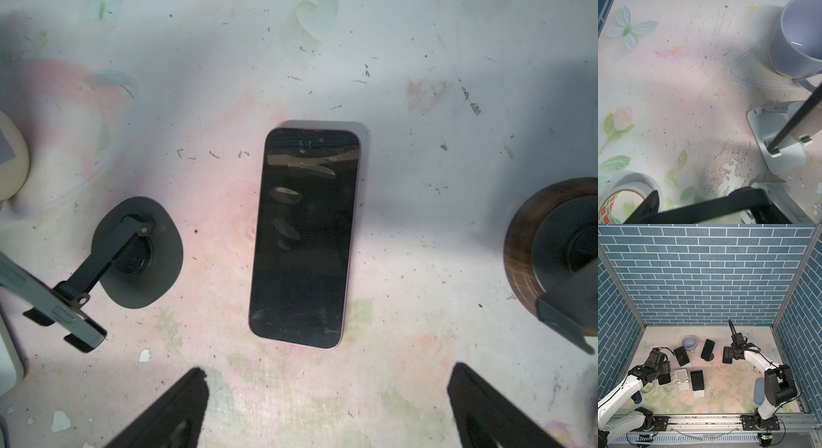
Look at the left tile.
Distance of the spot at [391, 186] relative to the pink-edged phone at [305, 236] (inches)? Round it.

approx. 3 inches

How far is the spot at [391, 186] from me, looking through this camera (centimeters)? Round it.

approx. 18 centimeters

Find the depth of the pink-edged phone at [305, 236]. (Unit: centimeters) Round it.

approx. 18 centimeters

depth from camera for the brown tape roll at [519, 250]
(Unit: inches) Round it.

approx. 6 inches

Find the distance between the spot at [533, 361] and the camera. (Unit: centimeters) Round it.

approx. 15 centimeters

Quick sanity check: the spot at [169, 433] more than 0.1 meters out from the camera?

nope

